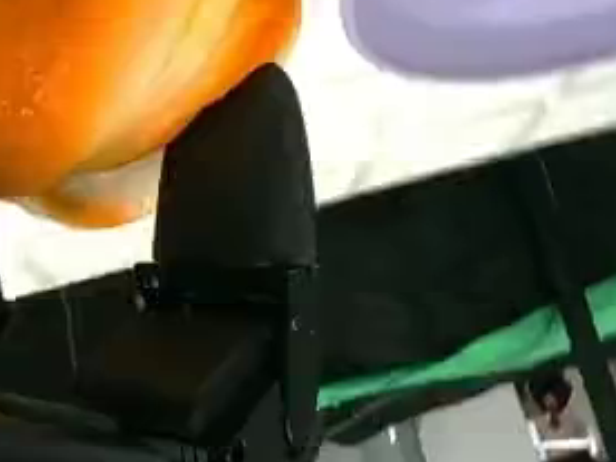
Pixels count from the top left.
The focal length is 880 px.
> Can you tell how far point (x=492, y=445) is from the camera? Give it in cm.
About 199.4 centimetres.
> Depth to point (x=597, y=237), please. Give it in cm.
About 82.0 centimetres.
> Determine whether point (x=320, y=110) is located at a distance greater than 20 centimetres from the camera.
Yes.
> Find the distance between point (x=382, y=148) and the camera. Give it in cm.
About 41.5 centimetres.
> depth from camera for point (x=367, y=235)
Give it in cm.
About 78.7 centimetres.
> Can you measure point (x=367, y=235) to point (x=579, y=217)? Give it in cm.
About 19.3 centimetres.
